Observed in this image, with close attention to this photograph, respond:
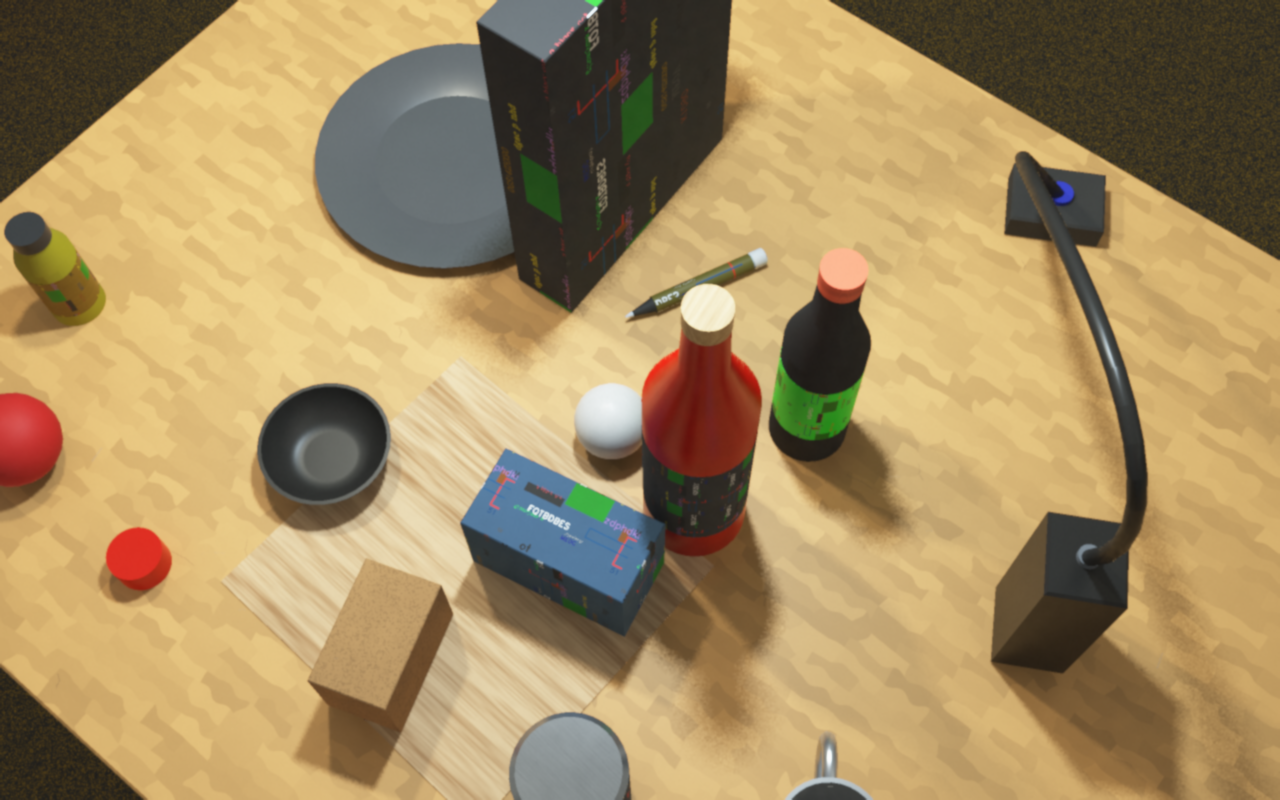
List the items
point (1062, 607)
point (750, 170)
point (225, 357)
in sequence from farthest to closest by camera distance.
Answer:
point (750, 170)
point (225, 357)
point (1062, 607)

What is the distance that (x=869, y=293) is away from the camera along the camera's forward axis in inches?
44.40

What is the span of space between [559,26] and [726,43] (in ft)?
0.837

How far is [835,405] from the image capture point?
0.978m

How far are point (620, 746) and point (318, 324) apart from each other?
448mm

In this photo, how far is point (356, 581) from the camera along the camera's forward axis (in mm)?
953

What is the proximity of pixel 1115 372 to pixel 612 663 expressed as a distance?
16.94 inches

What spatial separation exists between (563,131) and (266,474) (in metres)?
0.340

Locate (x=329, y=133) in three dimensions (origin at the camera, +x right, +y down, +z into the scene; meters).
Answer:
(-0.263, -0.226, 1.185)

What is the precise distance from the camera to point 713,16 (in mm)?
1028

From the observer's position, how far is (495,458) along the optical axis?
106.5 cm

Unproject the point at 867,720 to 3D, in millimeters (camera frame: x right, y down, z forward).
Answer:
(159, 224, 976)

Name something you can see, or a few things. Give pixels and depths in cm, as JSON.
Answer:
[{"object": "bowl", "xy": [324, 443], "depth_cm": 106.8}, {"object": "cylinder", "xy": [138, 558], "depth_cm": 100.9}]

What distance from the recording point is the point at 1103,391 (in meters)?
1.087

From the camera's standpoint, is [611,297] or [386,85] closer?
[611,297]

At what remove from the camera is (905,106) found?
120.9 cm

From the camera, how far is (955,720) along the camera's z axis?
38.42 inches

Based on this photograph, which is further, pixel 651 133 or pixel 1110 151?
pixel 1110 151
